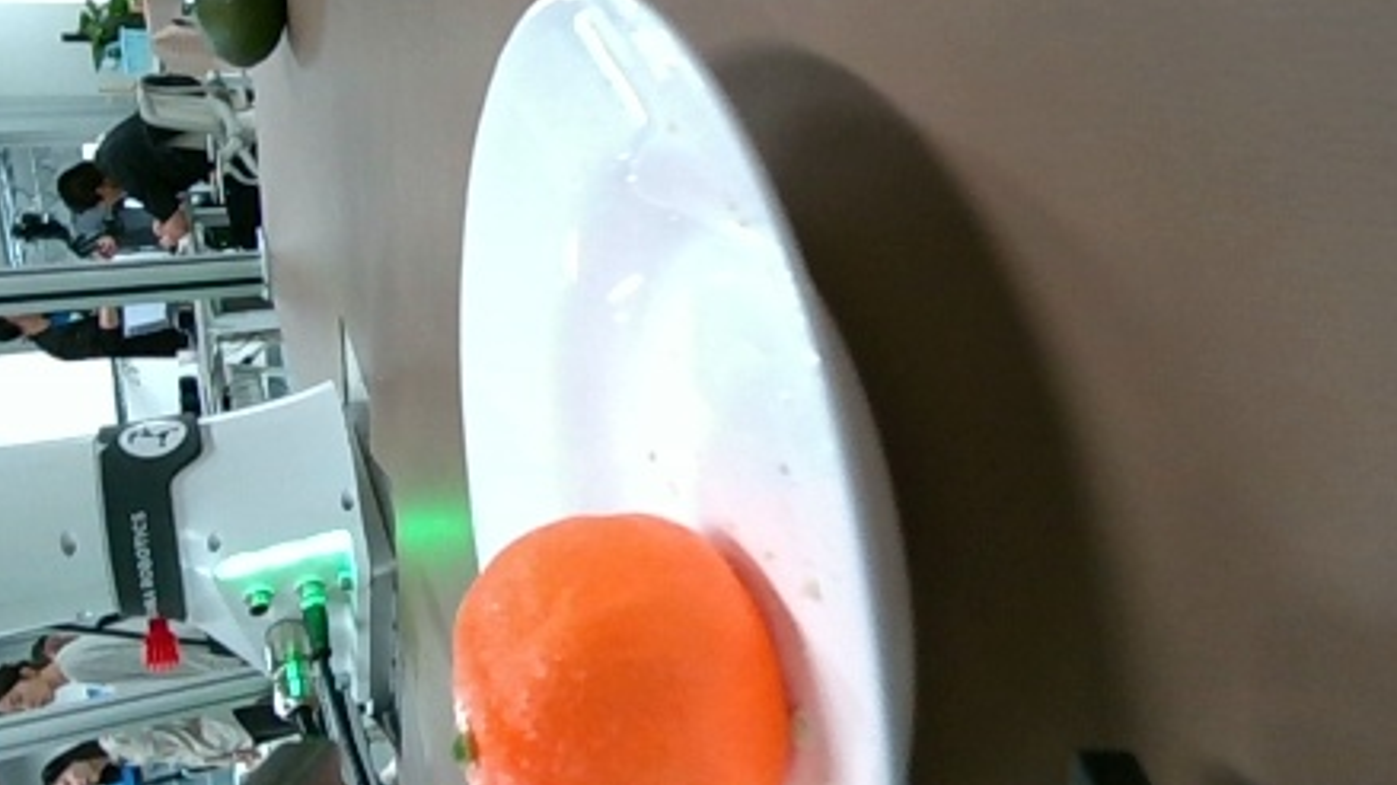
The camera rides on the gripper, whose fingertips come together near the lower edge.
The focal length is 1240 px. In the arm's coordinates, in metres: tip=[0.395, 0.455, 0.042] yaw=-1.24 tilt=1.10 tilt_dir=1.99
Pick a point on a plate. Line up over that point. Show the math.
Plate: at (652, 355)
Going straight down, the gripper lands at: (989, 698)
Gap right in the image ≈ -0.107 m
Gap up in the image ≈ 0.034 m
Image right, in the arm's axes = (cos(yaw), sin(yaw)) = (cos(-1.24), sin(-1.24)) = (0.325, -0.946)
Image up, in the arm's axes = (-sin(yaw), cos(yaw)) = (0.946, 0.325)
Move = gap right * image right + gap up * image up = -0.107 * (0.325, -0.946) + 0.034 * (0.946, 0.325) = (-0.003, 0.112) m
New position = tip + move = (0.395, 0.455) + (-0.003, 0.112) = (0.392, 0.567) m
Length of the move = sqrt((-0.003)^2 + 0.112^2) = 0.112 m
Lined up already (within 0.02 m)? 0.112 >= 0.02, so no
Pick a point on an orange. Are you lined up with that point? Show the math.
Orange: at (617, 681)
Going straight down, the gripper lands at: (989, 698)
Gap right in the image ≈ -0.053 m
Gap up in the image ≈ -0.010 m
Image right, in the arm's axes = (cos(yaw), sin(yaw)) = (cos(-1.24), sin(-1.24)) = (0.325, -0.946)
Image up, in the arm's axes = (-sin(yaw), cos(yaw)) = (0.946, 0.325)
Move = gap right * image right + gap up * image up = -0.053 * (0.325, -0.946) + (-0.010) * (0.946, 0.325) = (-0.027, 0.047) m
New position = tip + move = (0.395, 0.455) + (-0.027, 0.047) = (0.368, 0.502) m
Length of the move = sqrt((-0.027)^2 + 0.047^2) = 0.054 m
Lined up (within 0.02 m)? 0.054 >= 0.02, so no
